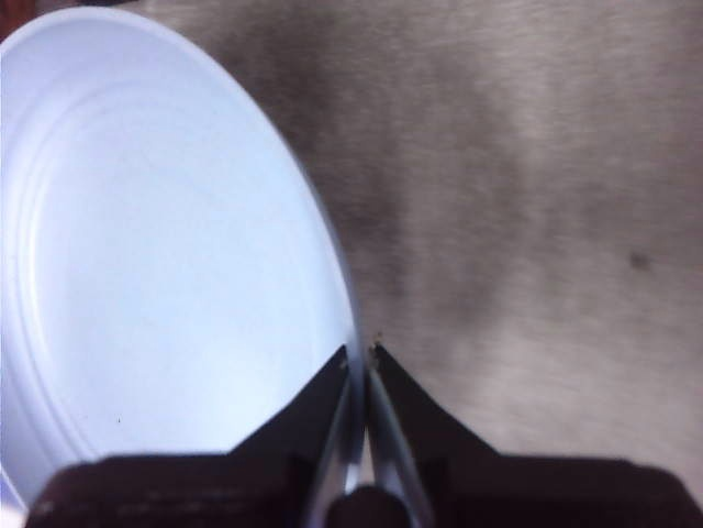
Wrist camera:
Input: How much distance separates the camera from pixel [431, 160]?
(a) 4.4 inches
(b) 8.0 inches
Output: b
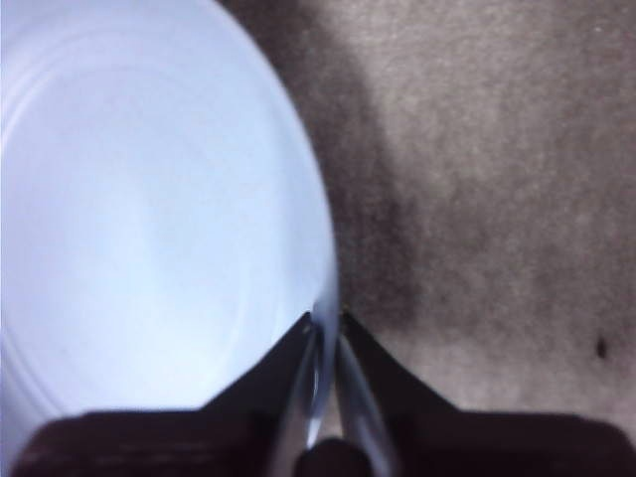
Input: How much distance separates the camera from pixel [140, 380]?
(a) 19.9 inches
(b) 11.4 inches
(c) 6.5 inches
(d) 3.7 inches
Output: c
